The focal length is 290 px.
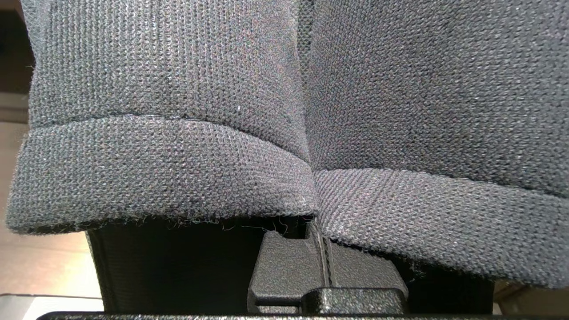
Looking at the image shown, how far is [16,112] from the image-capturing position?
98.8cm

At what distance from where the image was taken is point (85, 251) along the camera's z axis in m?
0.744

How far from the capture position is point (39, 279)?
2.266 feet

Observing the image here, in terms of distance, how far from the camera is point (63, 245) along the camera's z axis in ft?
2.455
